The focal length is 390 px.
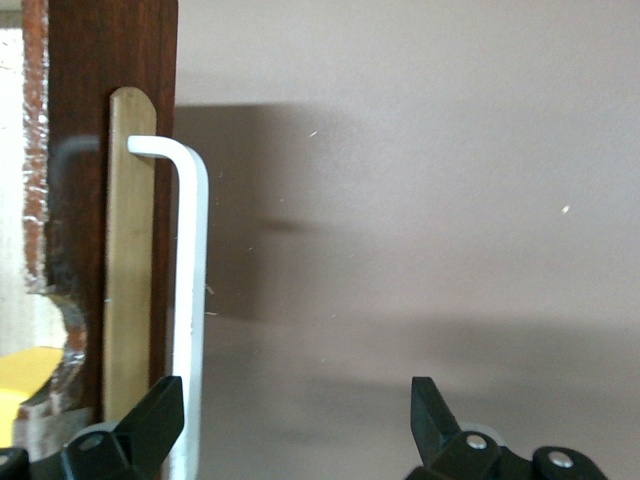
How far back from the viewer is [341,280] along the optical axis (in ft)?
0.981

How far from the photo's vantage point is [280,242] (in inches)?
12.10

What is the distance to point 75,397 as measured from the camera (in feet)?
0.465

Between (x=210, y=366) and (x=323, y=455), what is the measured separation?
11.7 cm

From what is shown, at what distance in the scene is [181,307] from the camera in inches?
6.09

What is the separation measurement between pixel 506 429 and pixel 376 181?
20.5cm

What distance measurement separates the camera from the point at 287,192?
304mm

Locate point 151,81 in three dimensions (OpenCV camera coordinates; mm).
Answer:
(-74, -70, 165)

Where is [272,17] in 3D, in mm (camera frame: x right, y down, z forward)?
(-39, -177, 300)

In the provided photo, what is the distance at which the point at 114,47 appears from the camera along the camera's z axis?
5.73 inches

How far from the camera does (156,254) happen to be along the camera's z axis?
17.2 cm

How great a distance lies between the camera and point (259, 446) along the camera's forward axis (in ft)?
1.047

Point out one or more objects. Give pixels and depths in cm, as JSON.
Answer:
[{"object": "yellow block", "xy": [25, 384], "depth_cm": 16.6}, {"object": "handle", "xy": [191, 301], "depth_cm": 15.5}]

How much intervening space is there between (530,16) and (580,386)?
10.16 inches

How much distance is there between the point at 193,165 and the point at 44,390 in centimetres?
9.8

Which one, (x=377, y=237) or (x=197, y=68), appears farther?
(x=197, y=68)

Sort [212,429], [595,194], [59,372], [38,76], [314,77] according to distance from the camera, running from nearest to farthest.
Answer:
[38,76], [59,372], [595,194], [314,77], [212,429]

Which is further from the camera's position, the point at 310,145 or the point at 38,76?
the point at 310,145
